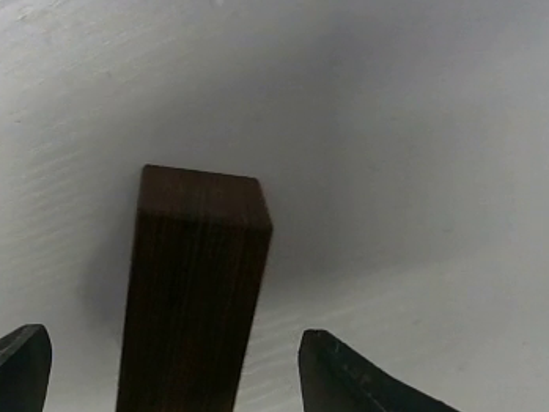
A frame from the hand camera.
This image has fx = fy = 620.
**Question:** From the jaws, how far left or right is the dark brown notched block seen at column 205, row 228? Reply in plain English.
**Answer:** The lateral move that lines the hand up with the dark brown notched block seen at column 205, row 228 is 0.3 inches to the right.

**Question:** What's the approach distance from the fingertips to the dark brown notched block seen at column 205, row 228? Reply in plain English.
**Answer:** The remaining forward travel before the fingers are even with the dark brown notched block seen at column 205, row 228 is 0.2 inches.

